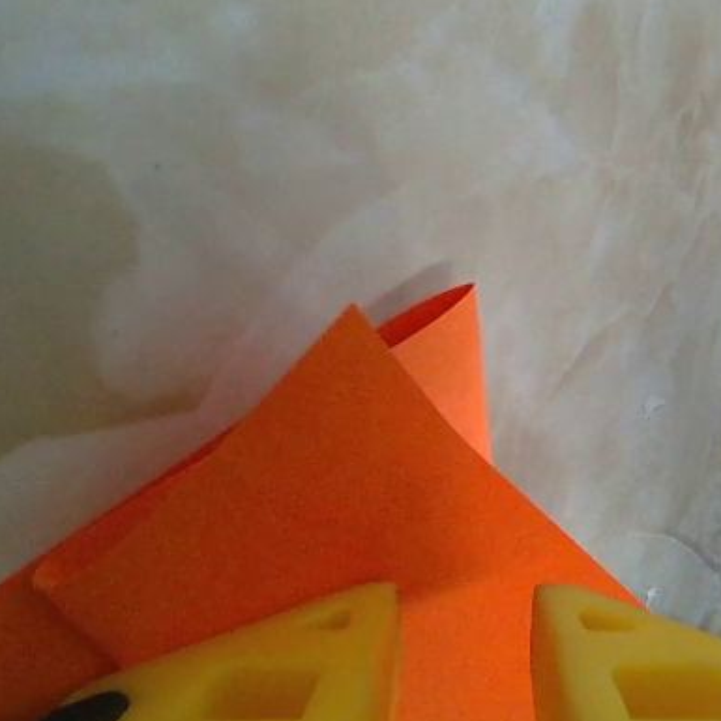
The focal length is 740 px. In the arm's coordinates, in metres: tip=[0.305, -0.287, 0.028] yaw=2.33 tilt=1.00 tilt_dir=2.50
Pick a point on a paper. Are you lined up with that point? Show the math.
Paper: pixel (339, 495)
Where the gripper would land, going straight down: (437, 608)
Error right in the picture ≈ -0.014 m
Error up in the picture ≈ 0.022 m
Picture right, in the arm's axes = (cos(yaw), sin(yaw)) = (cos(2.33), sin(2.33)) = (-0.688, 0.725)
Picture up, in the arm's axes = (-sin(yaw), cos(yaw)) = (-0.725, -0.688)
Move = error right × picture right + error up × picture up = -0.014 × (-0.688, 0.725) + 0.022 × (-0.725, -0.688) = (-0.006, -0.025) m
New position = tip + move = (0.305, -0.287) + (-0.006, -0.025) = (0.299, -0.312) m
Distance to move = √((-0.006)² + (-0.025)²) = 0.026 m
Lined up (within 0.02 m)? 0.026 ≥ 0.02, so no
